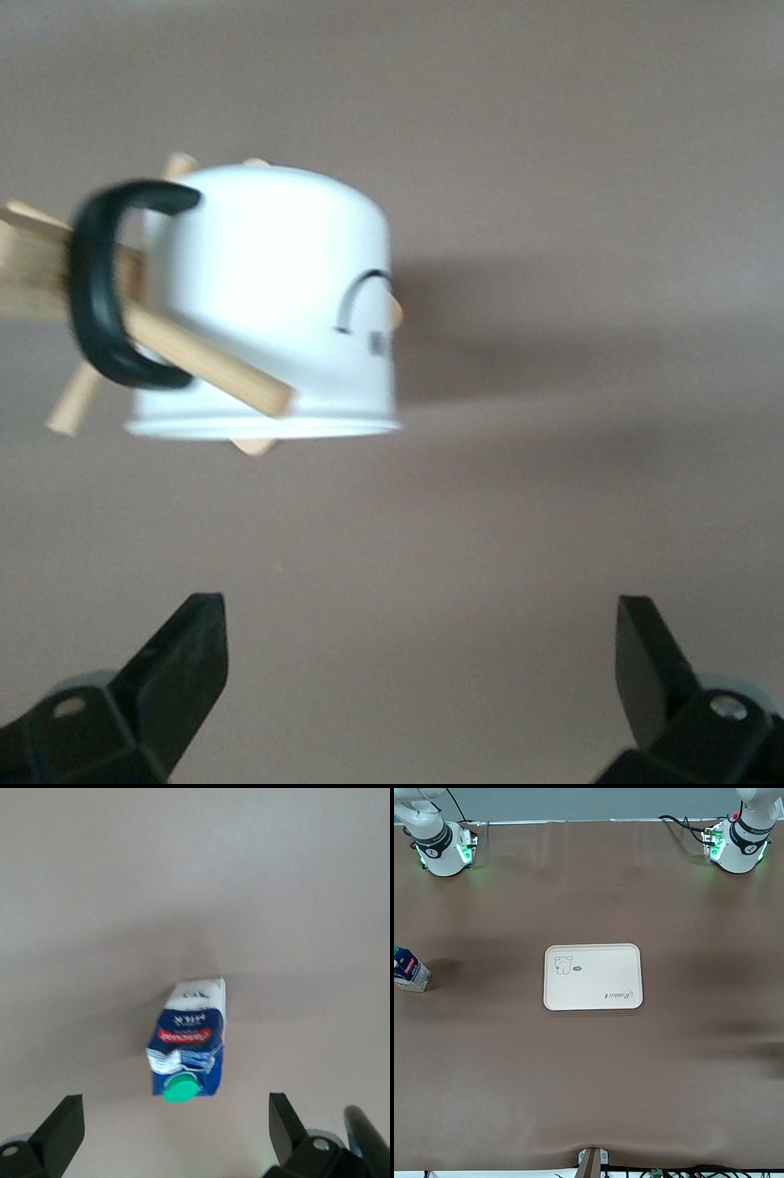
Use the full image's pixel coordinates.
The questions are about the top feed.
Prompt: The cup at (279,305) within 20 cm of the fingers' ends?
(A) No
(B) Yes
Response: B

